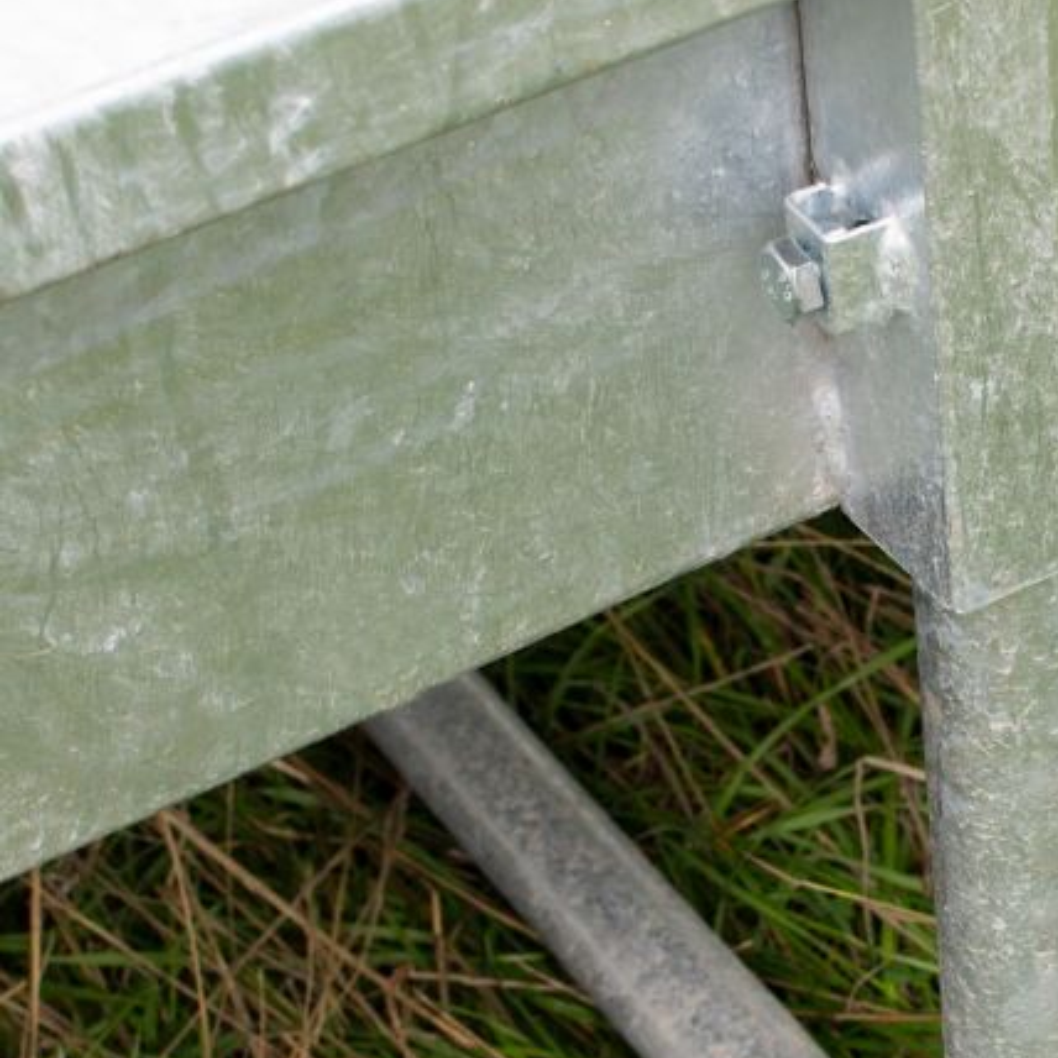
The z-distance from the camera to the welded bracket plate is 0.999 m.
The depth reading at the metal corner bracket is 0.992 m.
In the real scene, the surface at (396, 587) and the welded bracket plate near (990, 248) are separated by 0.170 m, point to point.
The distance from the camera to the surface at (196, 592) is 0.958 m.
